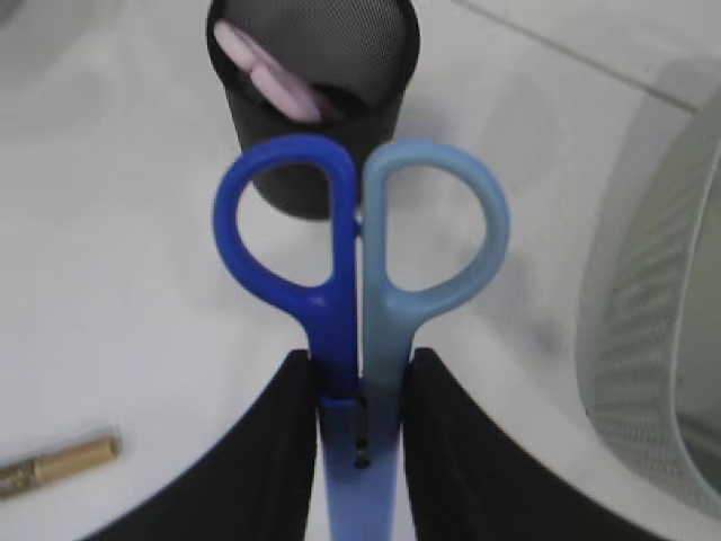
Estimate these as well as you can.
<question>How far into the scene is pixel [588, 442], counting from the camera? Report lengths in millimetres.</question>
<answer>282</answer>
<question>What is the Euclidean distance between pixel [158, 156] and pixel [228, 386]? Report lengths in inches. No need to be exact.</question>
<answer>5</answer>
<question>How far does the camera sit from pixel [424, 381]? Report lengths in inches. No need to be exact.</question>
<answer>4</answer>
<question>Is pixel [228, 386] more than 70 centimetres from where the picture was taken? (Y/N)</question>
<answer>N</answer>
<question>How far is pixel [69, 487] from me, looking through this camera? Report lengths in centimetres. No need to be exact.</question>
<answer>26</answer>
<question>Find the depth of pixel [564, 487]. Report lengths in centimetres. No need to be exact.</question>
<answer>7</answer>
